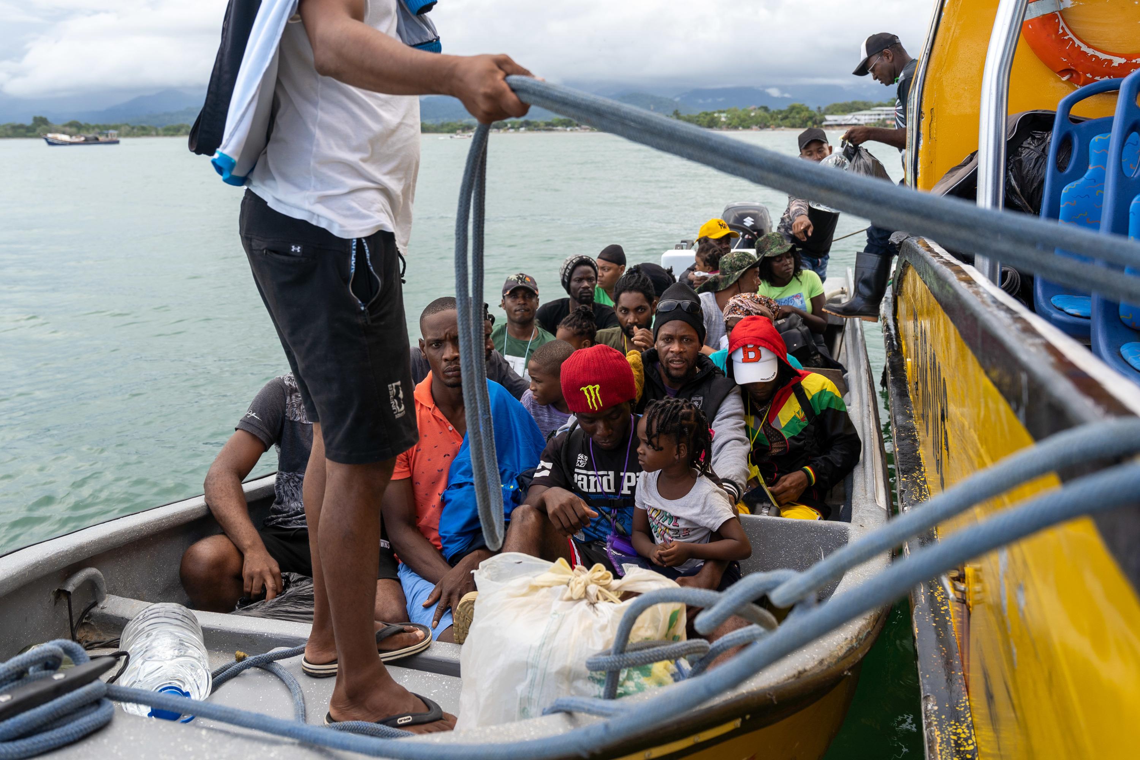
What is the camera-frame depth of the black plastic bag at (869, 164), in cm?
597.7
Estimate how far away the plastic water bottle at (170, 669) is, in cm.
228.1
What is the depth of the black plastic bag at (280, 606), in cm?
280.7
